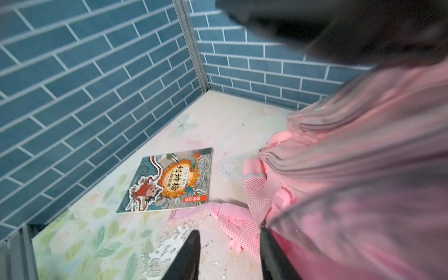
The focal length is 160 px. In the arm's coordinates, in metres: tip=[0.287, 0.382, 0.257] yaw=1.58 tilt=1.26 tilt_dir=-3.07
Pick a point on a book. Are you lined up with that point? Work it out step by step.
Book: pixel (170, 182)
Spot straight below the gripper: below the picture
Offset right in the picture ≈ -0.205 m
Offset up in the picture ≈ 0.212 m
Picture right, in the arm's axes = (cos(yaw), sin(yaw)) = (cos(1.58), sin(1.58)) = (-0.009, 1.000)
Picture up, in the arm's axes = (-sin(yaw), cos(yaw)) = (-1.000, -0.009)
Move = offset right × picture right + offset up × picture up = -0.205 × (-0.009, 1.000) + 0.212 × (-1.000, -0.009) = (-0.210, -0.207) m
Target = tip + move = (0.287, 0.382) + (-0.210, -0.207) = (0.077, 0.175) m
Length of the move = √((-0.210)² + (-0.207)²) = 0.295 m
Lined up (within 0.02 m)? 0.295 ≥ 0.02, so no
